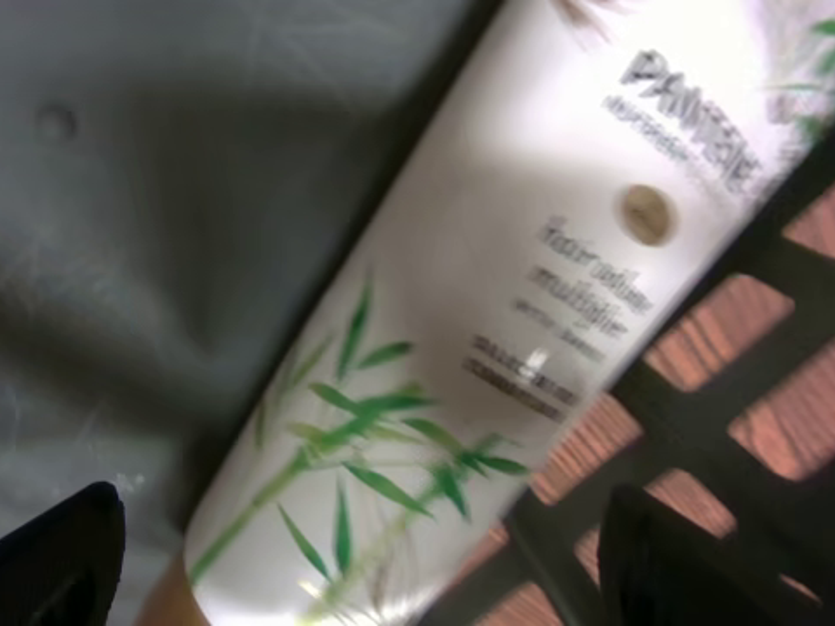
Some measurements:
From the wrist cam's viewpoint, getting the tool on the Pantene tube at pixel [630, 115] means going up.
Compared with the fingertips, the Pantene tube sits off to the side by 4.4 centimeters right.
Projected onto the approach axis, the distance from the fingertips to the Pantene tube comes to 2.0 centimeters.
